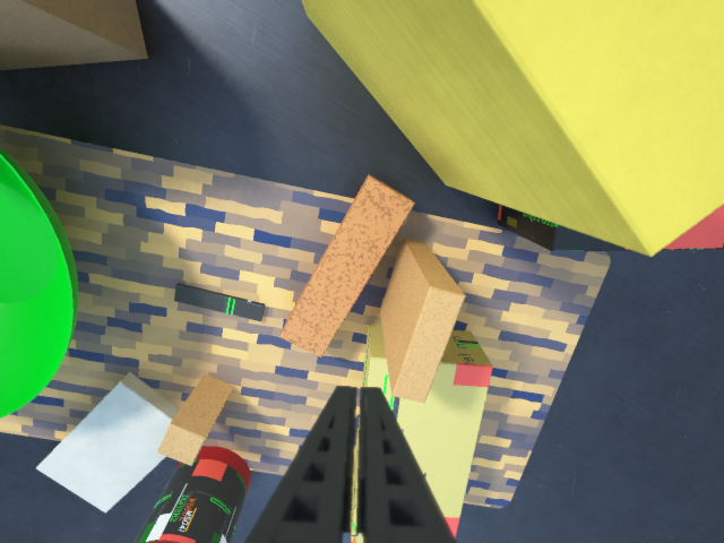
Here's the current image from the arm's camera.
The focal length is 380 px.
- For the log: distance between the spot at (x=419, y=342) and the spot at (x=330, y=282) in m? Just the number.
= 0.093
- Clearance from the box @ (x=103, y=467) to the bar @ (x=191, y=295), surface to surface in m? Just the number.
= 0.079
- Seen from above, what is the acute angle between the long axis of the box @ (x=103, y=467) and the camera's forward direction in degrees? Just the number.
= 48
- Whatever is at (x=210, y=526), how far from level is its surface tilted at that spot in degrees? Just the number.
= 90
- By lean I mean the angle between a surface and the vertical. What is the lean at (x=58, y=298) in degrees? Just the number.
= 46
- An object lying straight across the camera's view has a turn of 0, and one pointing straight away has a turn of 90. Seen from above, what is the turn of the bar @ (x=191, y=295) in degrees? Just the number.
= 15
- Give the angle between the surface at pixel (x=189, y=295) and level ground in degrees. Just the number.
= 0
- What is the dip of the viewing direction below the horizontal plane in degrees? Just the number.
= 73
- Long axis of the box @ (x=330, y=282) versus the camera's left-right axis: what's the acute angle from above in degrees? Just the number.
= 60
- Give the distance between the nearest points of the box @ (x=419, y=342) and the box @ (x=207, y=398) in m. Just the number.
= 0.138
